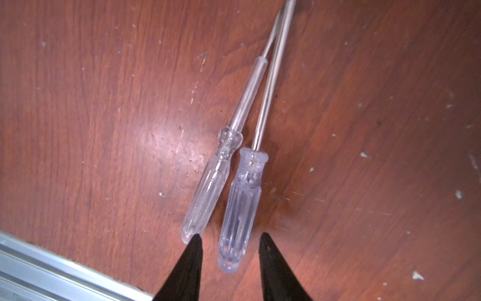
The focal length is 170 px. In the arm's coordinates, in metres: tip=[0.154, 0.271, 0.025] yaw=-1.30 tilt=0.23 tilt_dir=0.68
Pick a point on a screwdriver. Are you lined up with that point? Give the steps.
Screwdriver: at (214, 176)
Where the gripper would land: (232, 231)
Offset right in the picture ≈ -0.011 m
Offset up in the picture ≈ 0.032 m
Picture right, in the arm's axes = (cos(yaw), sin(yaw)) = (cos(-1.30), sin(-1.30)) = (0.267, -0.964)
Picture up, in the arm's axes = (-sin(yaw), cos(yaw)) = (0.964, 0.267)
Move = offset right × picture right + offset up × picture up = -0.011 × (0.267, -0.964) + 0.032 × (0.964, 0.267) = (0.028, 0.019) m
Target = tip + move = (0.154, 0.271) + (0.028, 0.019) = (0.182, 0.290) m
Distance to move = √(0.028² + 0.019²) = 0.034 m
Lined up (within 0.02 m)? 0.034 ≥ 0.02, so no
